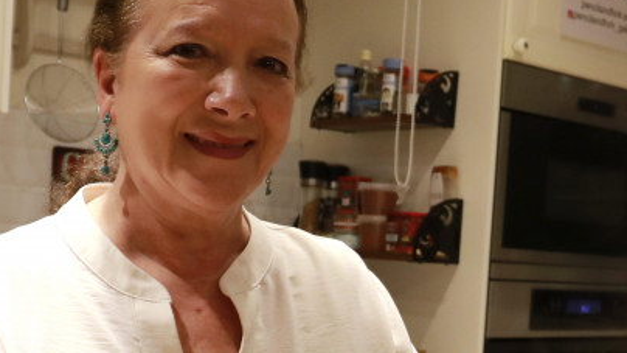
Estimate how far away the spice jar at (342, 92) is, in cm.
291.0
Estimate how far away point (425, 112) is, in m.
2.791
